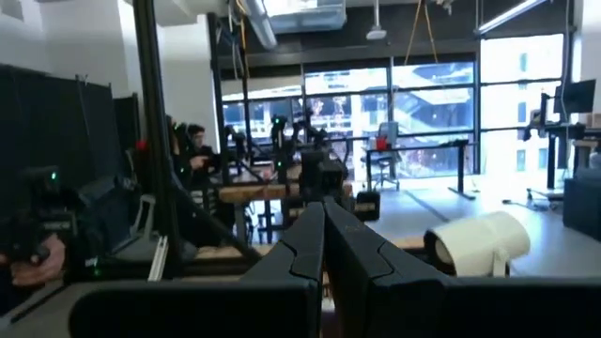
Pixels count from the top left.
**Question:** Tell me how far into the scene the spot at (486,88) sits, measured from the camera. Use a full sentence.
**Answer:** The estimated depth of the spot at (486,88) from the camera is 407.6 centimeters.

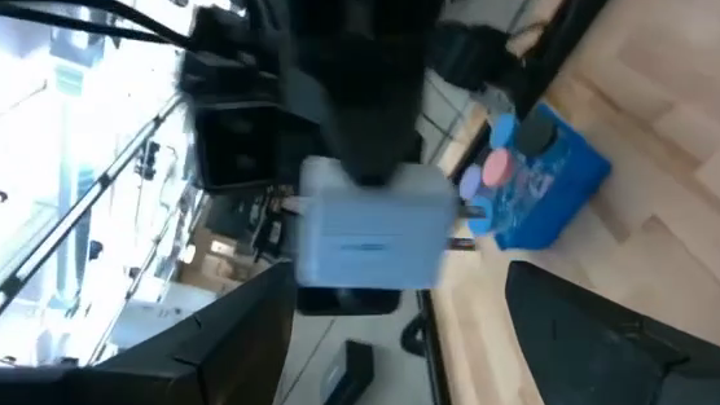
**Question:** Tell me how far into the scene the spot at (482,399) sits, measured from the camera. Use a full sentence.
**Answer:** The estimated depth of the spot at (482,399) from the camera is 51.0 centimeters.

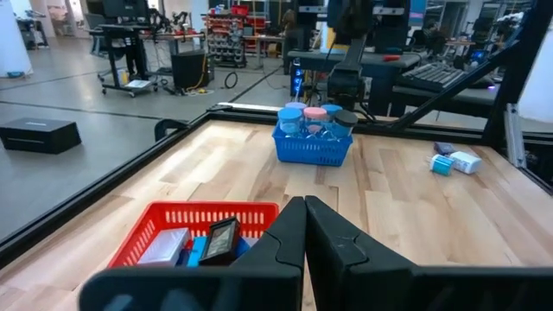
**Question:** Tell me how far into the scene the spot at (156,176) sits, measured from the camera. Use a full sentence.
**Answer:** The estimated depth of the spot at (156,176) from the camera is 49.2 centimeters.

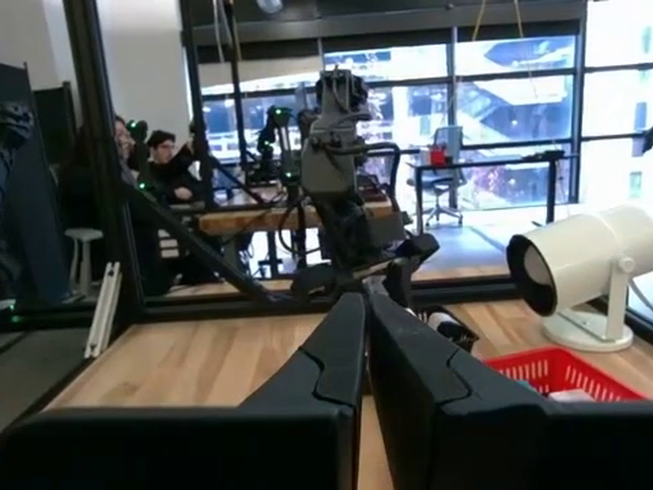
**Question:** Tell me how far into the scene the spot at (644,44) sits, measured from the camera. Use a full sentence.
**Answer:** The estimated depth of the spot at (644,44) from the camera is 387.5 centimeters.

